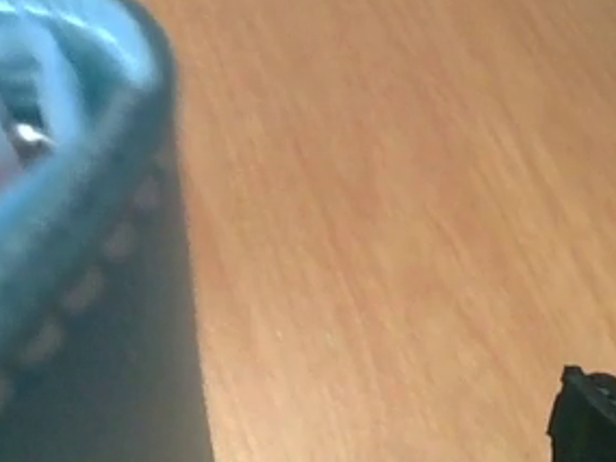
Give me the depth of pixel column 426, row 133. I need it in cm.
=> approx. 42.2 centimeters
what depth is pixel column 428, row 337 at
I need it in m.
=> approx. 0.402 meters
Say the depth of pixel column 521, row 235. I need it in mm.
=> approx. 398 millimeters
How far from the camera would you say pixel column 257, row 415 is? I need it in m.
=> approx. 0.420 meters
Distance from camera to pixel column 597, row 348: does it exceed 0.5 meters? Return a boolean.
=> false
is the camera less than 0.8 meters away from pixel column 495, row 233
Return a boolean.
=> true
